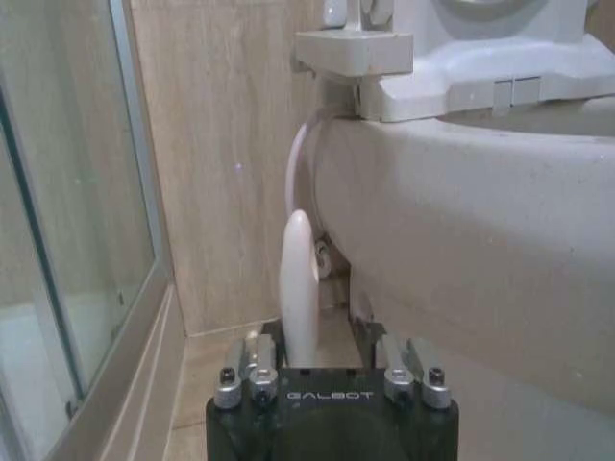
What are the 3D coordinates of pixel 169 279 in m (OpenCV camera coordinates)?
(-0.322, 0.080, 0.720)

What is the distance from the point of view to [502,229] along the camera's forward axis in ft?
0.897

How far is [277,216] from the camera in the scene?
0.792 meters

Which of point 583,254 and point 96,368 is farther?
point 96,368

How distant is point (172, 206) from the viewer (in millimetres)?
721

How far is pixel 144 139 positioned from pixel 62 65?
0.570ft

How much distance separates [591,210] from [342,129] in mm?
335

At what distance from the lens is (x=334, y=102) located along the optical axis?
53.4cm

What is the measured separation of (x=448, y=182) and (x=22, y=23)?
0.548m

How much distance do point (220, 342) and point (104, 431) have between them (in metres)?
0.305

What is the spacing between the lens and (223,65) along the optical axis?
2.268ft

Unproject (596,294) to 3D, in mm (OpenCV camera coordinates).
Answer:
(217, 34, 231)

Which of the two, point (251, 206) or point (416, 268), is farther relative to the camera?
point (251, 206)

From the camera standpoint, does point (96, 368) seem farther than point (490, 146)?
Yes

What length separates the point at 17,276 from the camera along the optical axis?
33.8 centimetres

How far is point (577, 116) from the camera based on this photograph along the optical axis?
0.465 m

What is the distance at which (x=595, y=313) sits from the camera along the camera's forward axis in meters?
0.237

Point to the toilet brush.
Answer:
[297,279]
